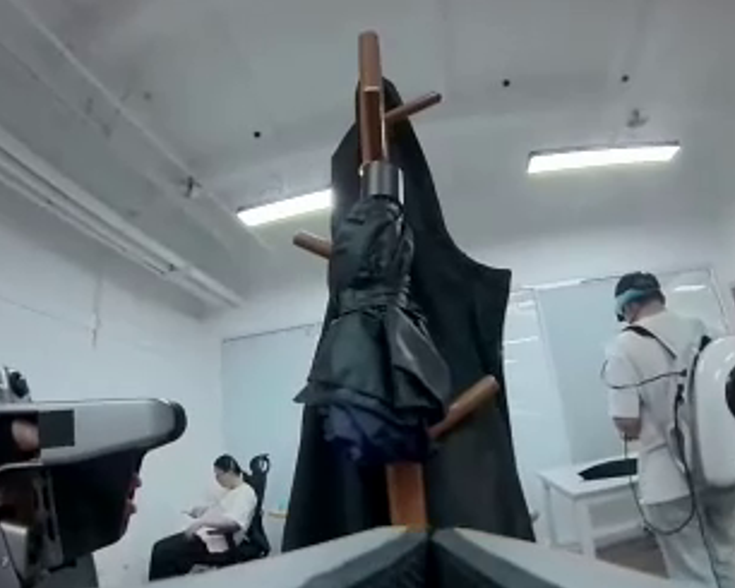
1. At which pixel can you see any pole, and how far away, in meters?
(x=409, y=498), 0.28 m
